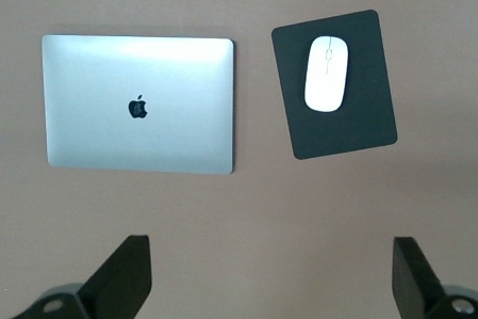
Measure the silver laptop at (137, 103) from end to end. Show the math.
Actual span ≈ 30.3 cm
Opposite edges: (44, 102), (232, 106)
Apparent span = √((232 − 44)² + (106 − 102)²) = 188 px
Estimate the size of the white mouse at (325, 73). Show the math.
Actual span ≈ 11.2 cm
Opposite edges: (322, 111), (330, 36)
Apparent span = √((330 − 322)² + (111 − 36)²) = 75 px
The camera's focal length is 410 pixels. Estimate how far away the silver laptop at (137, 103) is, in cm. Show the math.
Distance = focal length × actual span / apparent span = 410 × 30.3 / 188 = 66.1 cm
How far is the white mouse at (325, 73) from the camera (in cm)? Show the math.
Distance = focal length × actual span / apparent span = 410 × 11.2 / 75 = 61.2 cm
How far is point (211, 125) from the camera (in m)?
0.642
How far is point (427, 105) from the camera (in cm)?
63.3
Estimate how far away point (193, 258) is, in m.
0.678
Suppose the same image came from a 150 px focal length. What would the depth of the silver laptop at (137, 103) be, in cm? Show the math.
Distance = focal length × actual span / apparent span = 150 × 30.3 / 188 = 24.2 cm
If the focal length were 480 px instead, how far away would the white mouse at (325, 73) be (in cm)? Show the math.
Distance = focal length × actual span / apparent span = 480 × 11.2 / 75 = 71.7 cm
